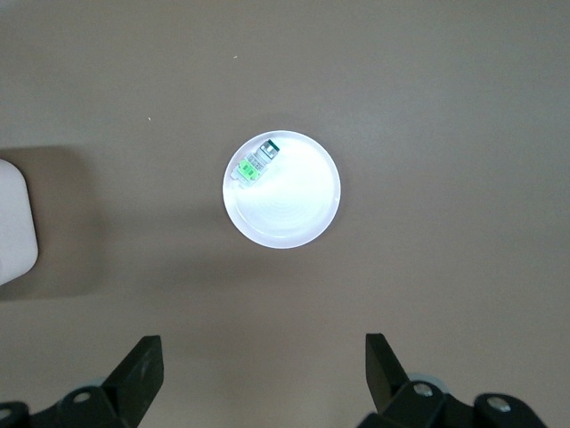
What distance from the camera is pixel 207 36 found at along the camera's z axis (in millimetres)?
528

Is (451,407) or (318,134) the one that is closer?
(451,407)

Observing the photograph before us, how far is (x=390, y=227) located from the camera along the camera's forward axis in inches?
22.07

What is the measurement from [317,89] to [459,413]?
1.649 feet

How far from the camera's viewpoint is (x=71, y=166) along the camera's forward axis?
564mm

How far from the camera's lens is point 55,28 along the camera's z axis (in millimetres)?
534

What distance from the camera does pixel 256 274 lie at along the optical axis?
1.899ft

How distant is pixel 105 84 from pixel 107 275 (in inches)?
12.39

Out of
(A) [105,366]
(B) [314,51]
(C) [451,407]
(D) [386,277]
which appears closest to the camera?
(C) [451,407]

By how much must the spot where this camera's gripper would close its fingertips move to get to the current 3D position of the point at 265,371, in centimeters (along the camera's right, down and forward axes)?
(-2.6, 21.4, 44.0)

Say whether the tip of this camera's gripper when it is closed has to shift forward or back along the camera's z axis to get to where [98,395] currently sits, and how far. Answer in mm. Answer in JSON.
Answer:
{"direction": "back", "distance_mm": 58}

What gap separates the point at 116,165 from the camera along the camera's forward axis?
561mm

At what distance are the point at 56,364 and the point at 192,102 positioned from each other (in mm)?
525

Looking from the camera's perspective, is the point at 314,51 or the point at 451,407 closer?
the point at 451,407

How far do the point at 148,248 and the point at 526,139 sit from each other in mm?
634

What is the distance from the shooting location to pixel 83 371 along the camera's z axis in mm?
615

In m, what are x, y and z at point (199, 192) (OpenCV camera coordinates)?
(-0.142, -0.038, 0.563)

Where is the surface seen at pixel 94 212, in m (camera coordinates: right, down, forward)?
(-0.322, -0.005, 0.573)

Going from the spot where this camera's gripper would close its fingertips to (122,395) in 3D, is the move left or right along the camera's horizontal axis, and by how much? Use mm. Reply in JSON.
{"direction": "left", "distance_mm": 44}

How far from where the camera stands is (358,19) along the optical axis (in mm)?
518

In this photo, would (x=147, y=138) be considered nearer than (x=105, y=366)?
Yes

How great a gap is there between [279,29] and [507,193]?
0.44 m

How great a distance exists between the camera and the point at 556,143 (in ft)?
1.75

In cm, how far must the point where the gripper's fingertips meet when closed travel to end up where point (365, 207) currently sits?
42.3

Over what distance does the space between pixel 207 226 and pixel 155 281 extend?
133 mm

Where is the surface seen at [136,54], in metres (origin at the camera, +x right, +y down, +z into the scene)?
(-0.235, -0.251, 0.535)

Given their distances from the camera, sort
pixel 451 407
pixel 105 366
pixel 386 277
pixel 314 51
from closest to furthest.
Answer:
pixel 451 407
pixel 314 51
pixel 386 277
pixel 105 366
